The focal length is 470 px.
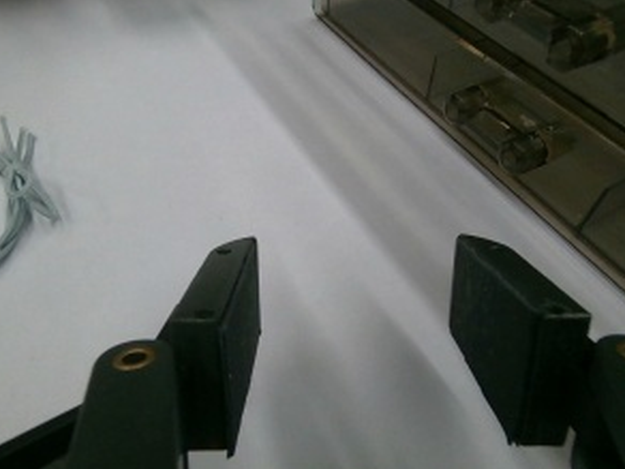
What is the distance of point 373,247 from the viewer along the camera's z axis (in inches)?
5.47

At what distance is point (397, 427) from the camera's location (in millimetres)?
107

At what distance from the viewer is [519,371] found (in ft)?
0.229

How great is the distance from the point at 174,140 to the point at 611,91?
134 mm

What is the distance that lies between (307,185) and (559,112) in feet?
0.251

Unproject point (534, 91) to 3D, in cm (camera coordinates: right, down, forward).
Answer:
(6.2, -4.0, 13.0)

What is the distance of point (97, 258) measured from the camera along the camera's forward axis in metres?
0.136

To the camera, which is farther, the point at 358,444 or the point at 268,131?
the point at 268,131

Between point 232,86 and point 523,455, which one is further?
point 232,86

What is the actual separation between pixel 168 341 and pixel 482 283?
5.4 cm

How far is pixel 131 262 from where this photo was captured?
136 millimetres

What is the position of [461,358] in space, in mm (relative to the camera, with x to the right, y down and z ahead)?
(38, 32, 117)

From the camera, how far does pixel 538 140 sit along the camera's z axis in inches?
5.22

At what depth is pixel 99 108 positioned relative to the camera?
178mm

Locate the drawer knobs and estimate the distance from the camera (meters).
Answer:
(506,133), 0.137 meters

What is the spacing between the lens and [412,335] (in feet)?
0.399

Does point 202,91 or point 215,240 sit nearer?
point 215,240

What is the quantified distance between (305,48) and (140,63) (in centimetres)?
7.0
